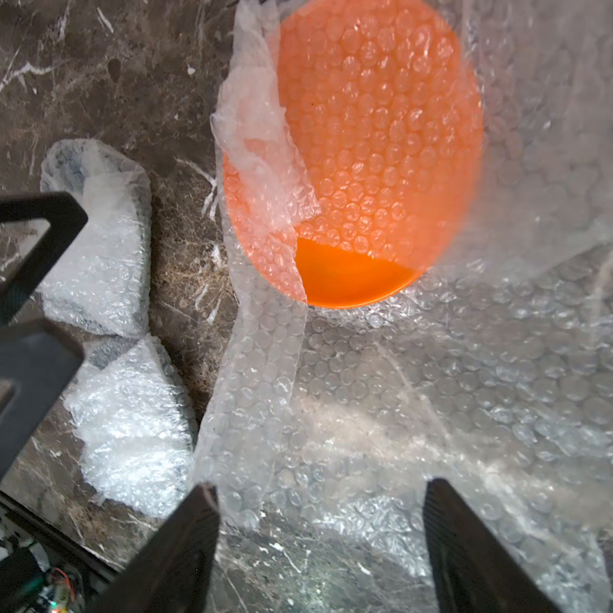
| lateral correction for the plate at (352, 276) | right |
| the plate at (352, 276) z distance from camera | 19.9 centimetres |
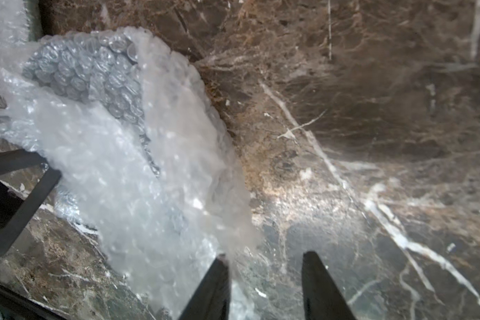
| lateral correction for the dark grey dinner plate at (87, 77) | left |
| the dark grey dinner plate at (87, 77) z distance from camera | 13.8 centimetres |
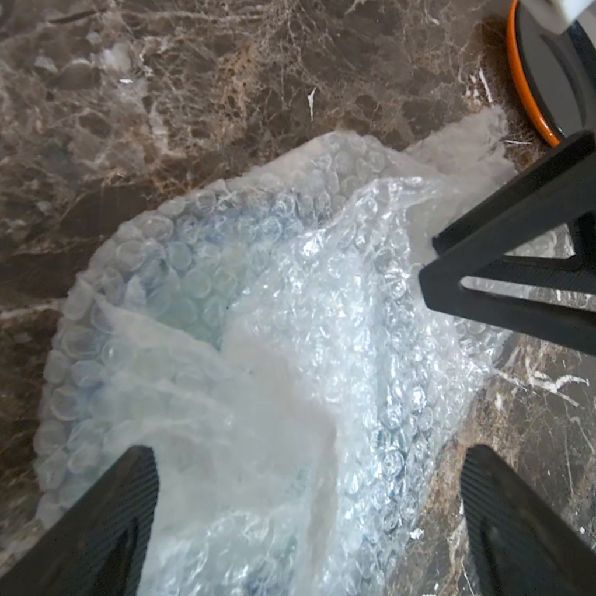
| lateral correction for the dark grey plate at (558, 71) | right |
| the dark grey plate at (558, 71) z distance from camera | 34.5 centimetres |
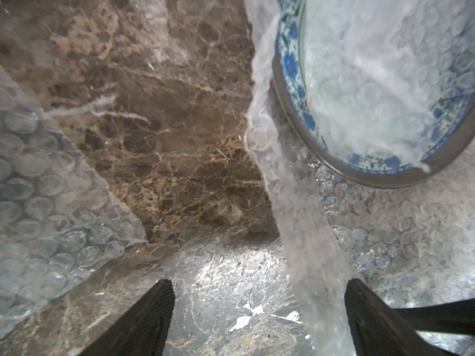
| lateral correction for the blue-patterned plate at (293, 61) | right |
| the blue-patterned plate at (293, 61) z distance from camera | 10.9 centimetres |
